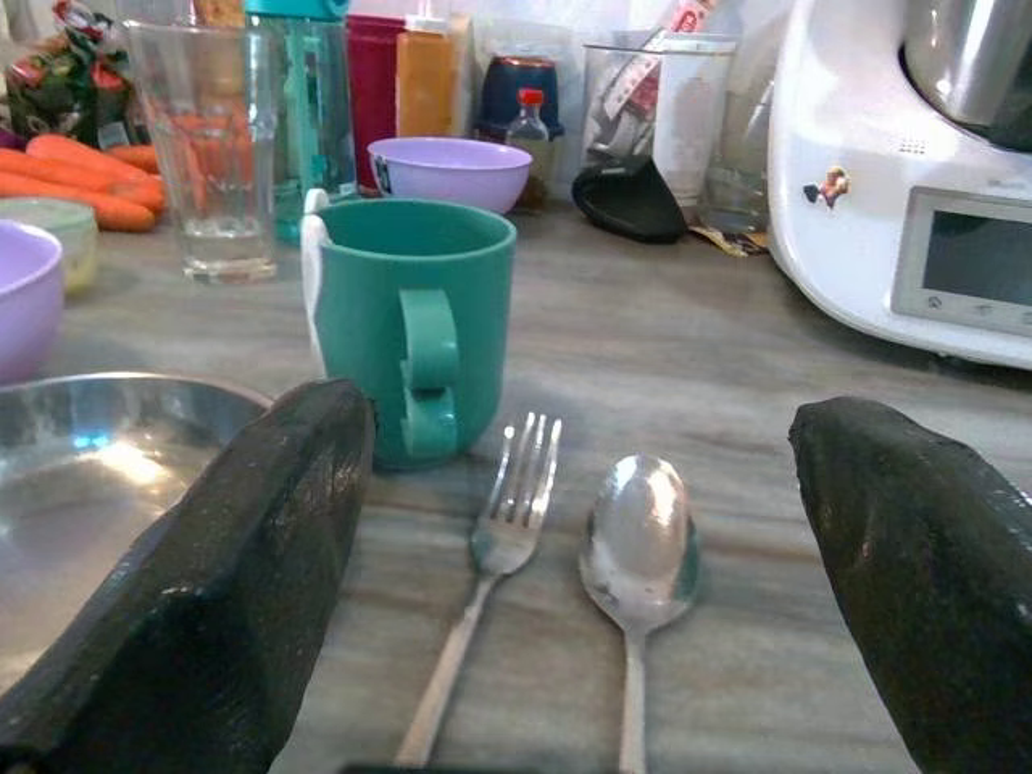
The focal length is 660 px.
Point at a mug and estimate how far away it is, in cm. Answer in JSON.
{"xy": [407, 278], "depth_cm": 21.5}
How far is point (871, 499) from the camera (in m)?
0.080
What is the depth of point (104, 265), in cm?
44.9
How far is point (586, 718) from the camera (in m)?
0.177
